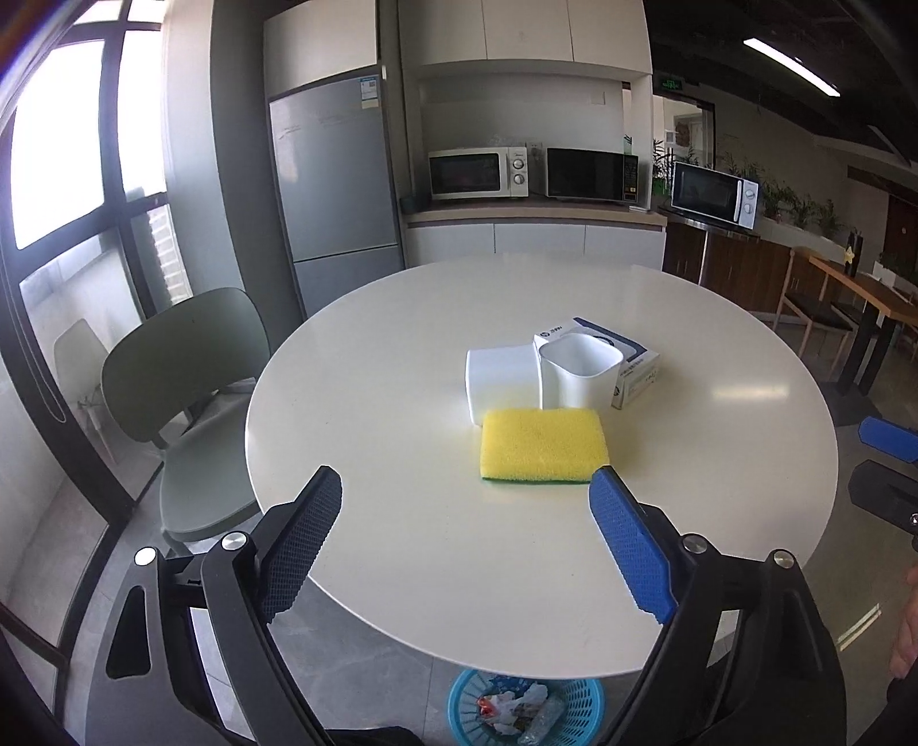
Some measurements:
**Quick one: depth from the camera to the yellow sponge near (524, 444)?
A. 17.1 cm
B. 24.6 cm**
B. 24.6 cm

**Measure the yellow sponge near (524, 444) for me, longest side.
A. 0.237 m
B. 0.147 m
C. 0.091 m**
C. 0.091 m

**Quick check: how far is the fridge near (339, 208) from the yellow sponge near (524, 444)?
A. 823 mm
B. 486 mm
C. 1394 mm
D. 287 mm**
C. 1394 mm

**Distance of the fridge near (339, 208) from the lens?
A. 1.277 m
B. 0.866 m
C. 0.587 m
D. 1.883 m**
A. 1.277 m

